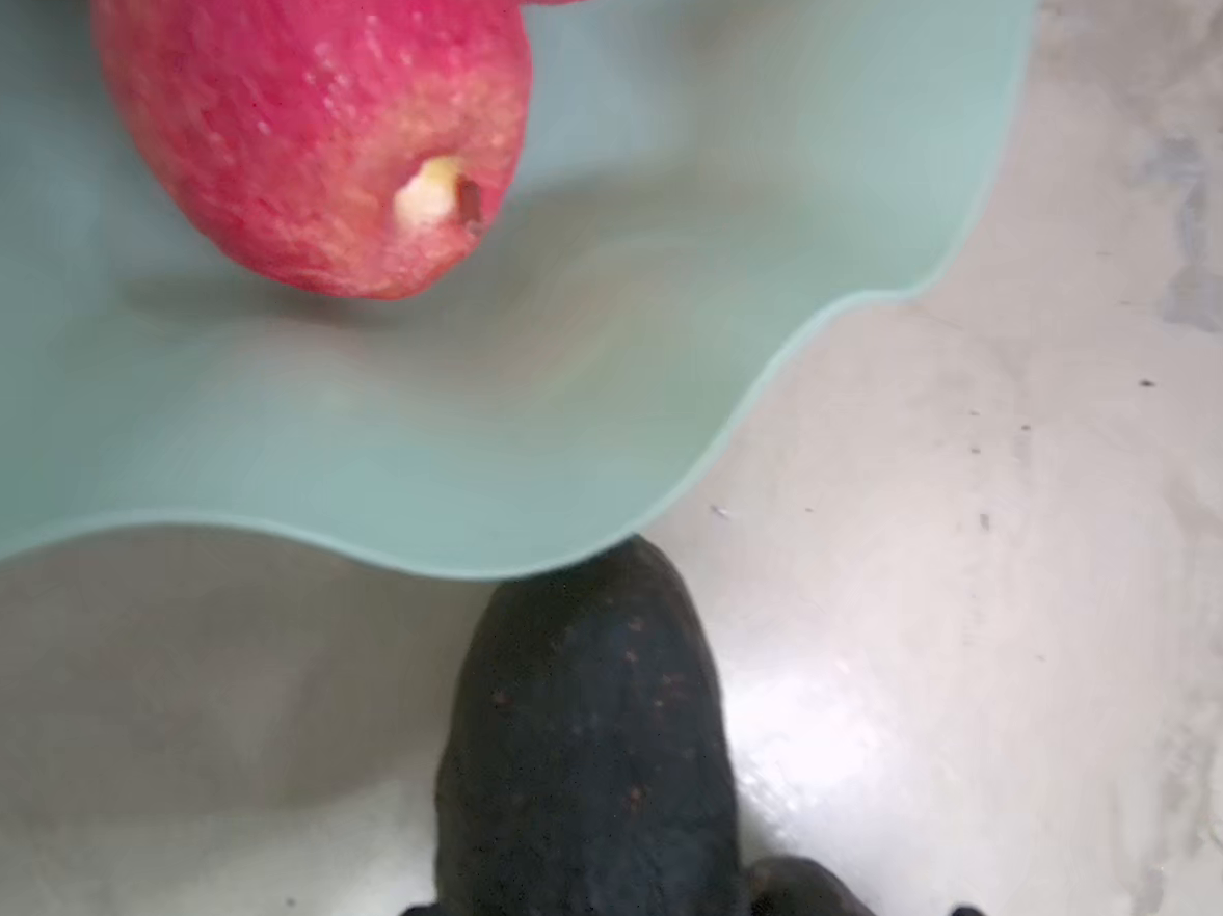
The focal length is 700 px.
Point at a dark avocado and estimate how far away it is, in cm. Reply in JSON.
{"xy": [588, 795], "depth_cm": 10.4}
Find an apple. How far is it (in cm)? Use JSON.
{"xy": [318, 81], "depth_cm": 8.9}
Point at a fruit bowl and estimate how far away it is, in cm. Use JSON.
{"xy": [14, 375], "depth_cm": 8.8}
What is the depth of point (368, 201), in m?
0.097
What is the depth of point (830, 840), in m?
0.173
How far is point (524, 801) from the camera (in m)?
0.105
